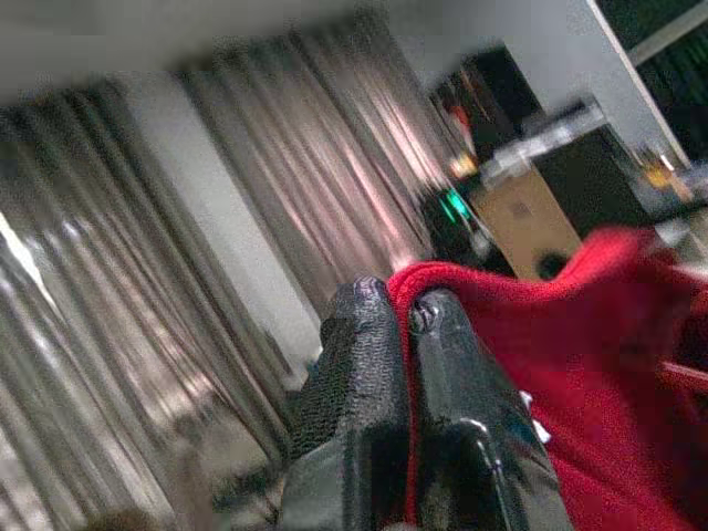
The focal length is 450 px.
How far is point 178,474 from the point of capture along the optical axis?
1099mm

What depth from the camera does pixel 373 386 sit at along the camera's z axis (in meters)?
0.061

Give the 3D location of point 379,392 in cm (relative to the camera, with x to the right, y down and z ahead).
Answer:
(0.3, 1.7, 6.0)

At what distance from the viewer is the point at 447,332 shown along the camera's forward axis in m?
0.072

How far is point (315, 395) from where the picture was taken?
0.064 m

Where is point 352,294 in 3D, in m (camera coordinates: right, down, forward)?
(-0.001, 0.005, 0.078)

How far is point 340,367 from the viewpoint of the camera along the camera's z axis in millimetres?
65

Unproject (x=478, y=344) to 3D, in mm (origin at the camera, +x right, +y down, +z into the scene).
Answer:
(19, 13, 72)

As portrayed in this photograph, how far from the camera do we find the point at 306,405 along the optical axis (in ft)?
0.219

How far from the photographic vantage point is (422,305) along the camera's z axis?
8.1 centimetres

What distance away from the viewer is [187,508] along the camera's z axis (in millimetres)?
1094

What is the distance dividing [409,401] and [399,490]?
12 mm

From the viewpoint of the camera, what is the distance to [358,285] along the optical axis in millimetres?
81
